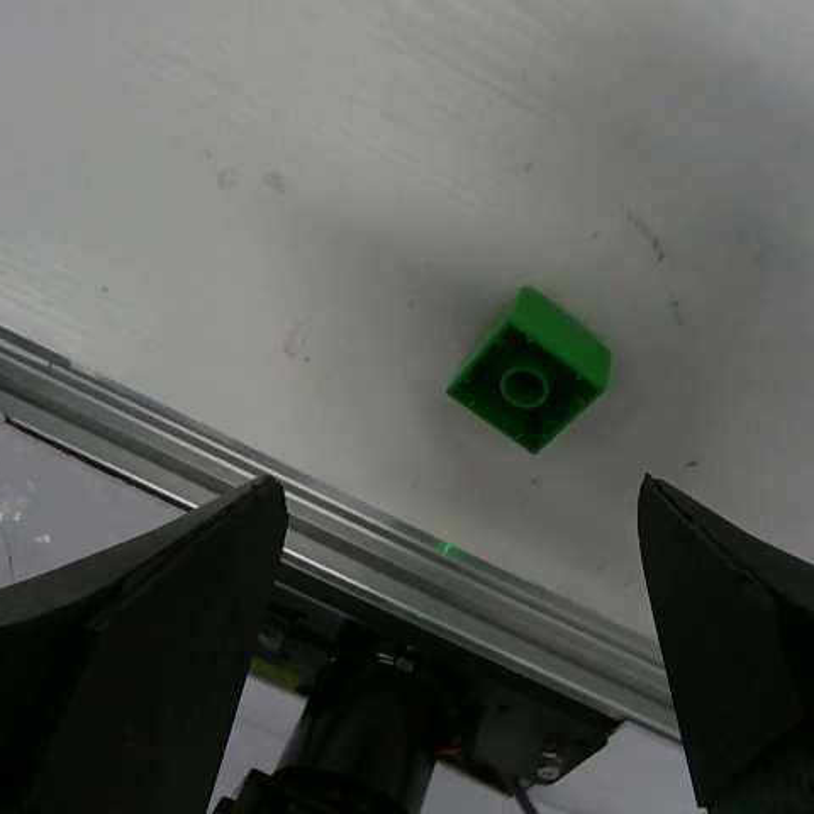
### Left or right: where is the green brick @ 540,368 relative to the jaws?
right

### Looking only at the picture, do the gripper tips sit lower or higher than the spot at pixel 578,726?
higher

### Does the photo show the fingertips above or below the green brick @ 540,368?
below

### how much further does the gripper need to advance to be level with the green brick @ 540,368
4.2 centimetres

